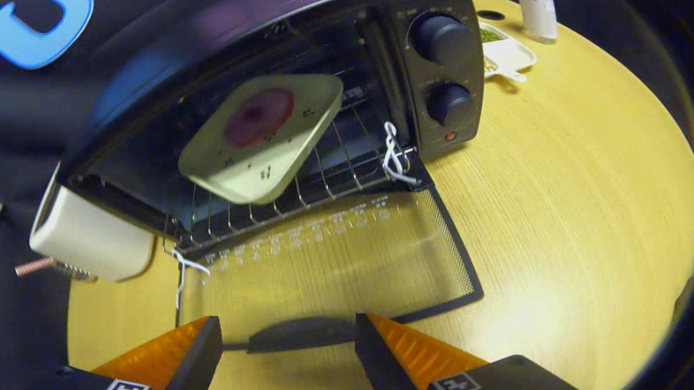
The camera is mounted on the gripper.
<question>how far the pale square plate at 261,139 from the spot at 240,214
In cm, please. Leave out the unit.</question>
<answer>8.1</answer>
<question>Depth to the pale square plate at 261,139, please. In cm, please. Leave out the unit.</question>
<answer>24.0</answer>
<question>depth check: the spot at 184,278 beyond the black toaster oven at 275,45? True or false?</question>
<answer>true</answer>
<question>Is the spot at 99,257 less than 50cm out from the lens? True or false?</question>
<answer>true</answer>
